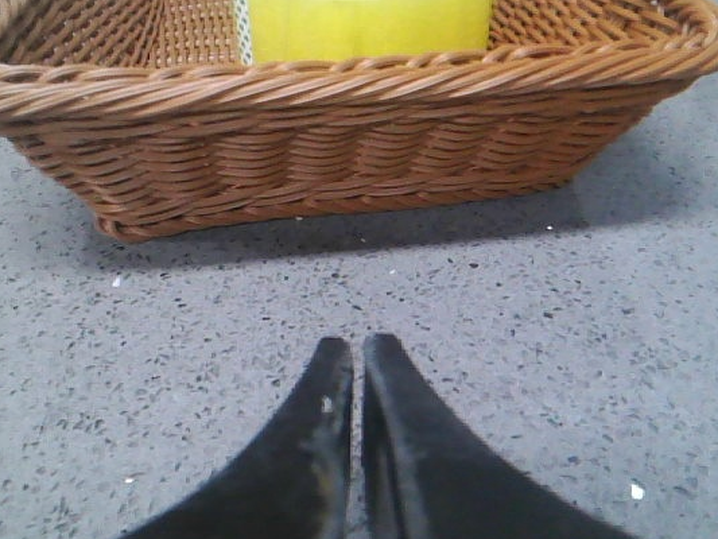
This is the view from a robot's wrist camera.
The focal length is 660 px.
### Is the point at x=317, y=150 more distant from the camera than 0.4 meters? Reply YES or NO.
NO

